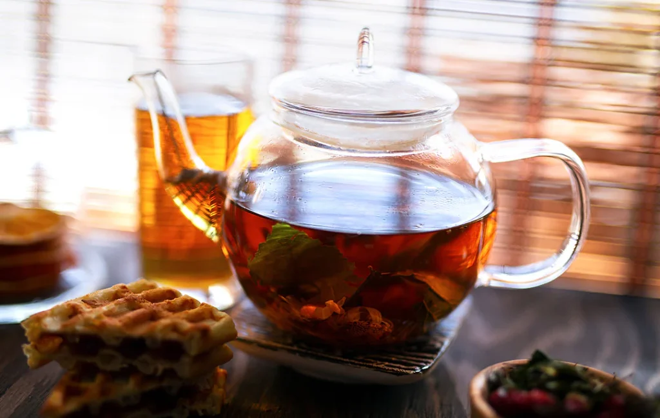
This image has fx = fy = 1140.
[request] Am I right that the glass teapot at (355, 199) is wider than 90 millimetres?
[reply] yes
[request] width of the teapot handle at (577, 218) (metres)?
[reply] 0.058
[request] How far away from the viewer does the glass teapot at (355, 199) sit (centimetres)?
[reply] 50.7
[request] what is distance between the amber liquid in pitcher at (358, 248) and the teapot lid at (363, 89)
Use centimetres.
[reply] 7.5
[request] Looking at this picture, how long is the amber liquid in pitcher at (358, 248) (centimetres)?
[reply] 11.7
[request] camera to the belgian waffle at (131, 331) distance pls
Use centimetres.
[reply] 47.1
